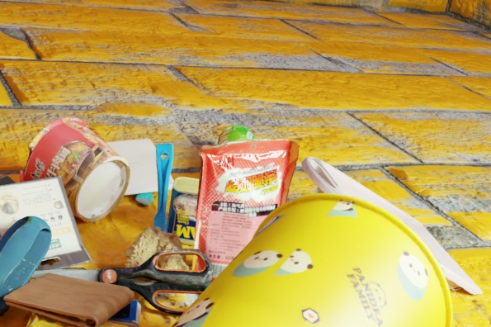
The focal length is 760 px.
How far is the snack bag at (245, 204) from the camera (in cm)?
95.5
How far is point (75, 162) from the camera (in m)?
1.06
